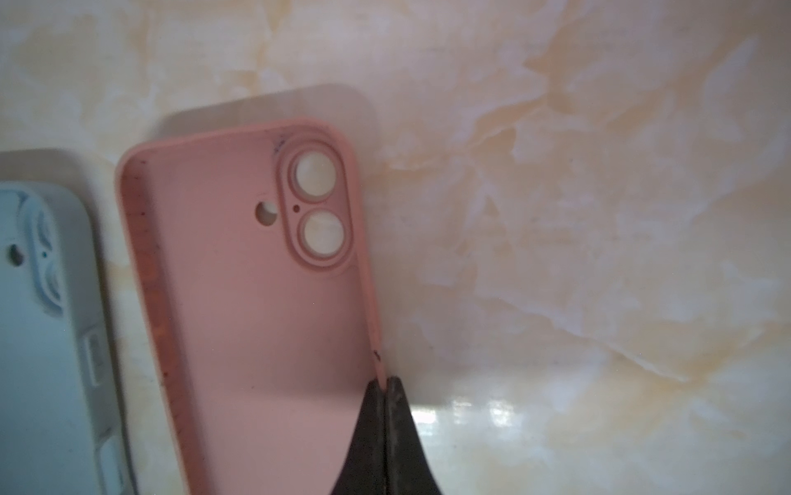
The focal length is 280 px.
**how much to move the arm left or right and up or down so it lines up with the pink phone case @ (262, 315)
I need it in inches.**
1.6 inches to the left, 0.9 inches up

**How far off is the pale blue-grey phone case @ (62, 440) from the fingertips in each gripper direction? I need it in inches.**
4.9 inches to the left, 1.1 inches down, 0.1 inches forward

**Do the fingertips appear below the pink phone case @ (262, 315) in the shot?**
yes

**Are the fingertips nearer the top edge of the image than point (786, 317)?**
no

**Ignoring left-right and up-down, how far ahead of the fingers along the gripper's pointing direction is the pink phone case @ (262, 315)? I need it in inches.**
around 0.5 inches

